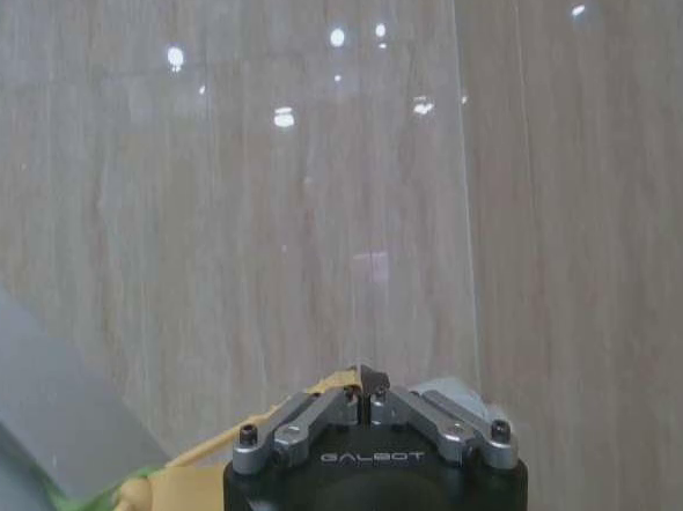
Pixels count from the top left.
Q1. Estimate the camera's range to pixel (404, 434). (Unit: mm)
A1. 140 millimeters

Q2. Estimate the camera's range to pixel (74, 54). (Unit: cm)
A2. 73.5 centimeters

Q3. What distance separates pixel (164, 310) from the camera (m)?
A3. 0.721 meters

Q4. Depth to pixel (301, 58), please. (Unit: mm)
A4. 721 millimeters

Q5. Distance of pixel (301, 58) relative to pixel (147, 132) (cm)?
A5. 31.5 centimeters

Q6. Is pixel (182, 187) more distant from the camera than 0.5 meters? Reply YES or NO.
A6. YES

